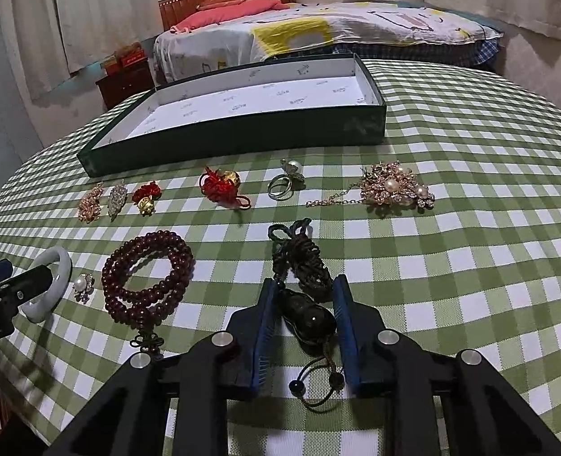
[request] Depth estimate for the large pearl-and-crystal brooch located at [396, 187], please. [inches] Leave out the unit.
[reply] 6.1
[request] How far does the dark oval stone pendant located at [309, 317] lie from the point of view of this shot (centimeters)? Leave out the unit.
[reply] 10.9
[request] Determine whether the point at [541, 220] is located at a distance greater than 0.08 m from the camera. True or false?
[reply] true
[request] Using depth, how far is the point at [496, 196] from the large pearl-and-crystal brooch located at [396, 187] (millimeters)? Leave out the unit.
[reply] 82
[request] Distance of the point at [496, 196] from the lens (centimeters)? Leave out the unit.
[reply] 15.1
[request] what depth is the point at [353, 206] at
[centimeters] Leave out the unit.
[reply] 16.9
